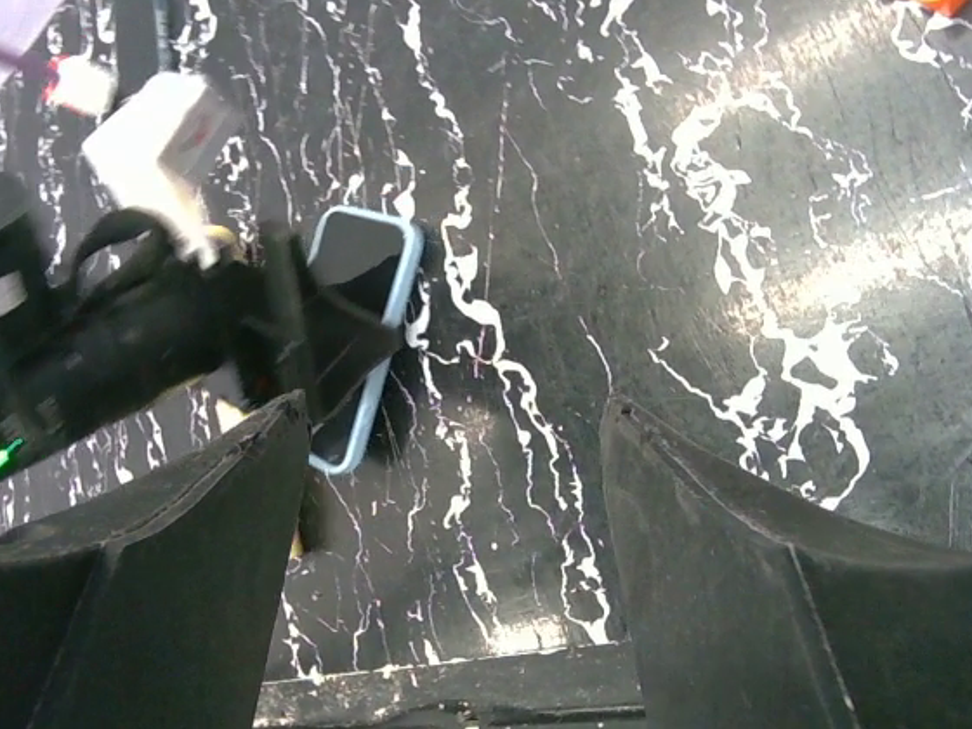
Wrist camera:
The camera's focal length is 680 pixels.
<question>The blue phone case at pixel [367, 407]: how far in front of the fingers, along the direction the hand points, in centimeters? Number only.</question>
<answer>13.4</answer>
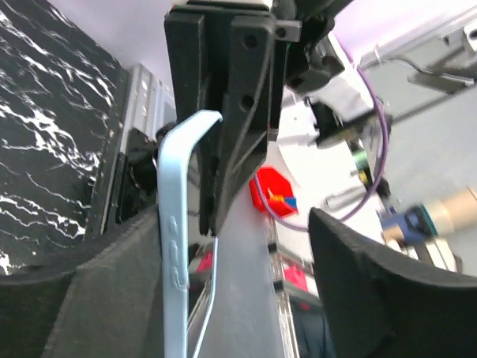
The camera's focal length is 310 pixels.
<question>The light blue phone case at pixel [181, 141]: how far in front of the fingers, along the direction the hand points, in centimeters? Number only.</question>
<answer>1.0</answer>
